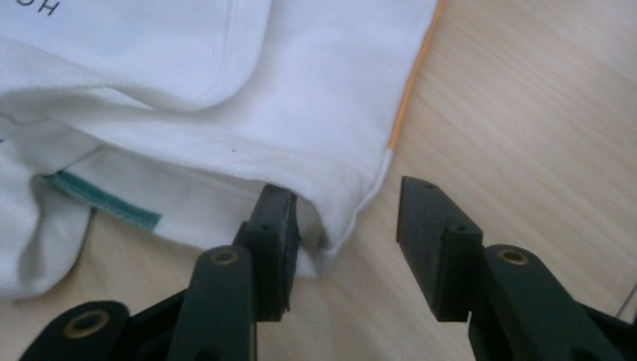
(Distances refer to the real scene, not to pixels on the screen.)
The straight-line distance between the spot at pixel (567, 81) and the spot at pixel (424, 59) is 0.085 m.
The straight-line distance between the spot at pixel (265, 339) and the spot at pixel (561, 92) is 0.202 m.
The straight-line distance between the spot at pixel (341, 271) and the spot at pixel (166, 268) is 0.064 m.
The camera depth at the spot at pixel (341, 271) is 0.127 m.
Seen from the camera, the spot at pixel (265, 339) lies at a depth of 0.118 m.
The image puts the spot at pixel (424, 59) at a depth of 0.184 m.
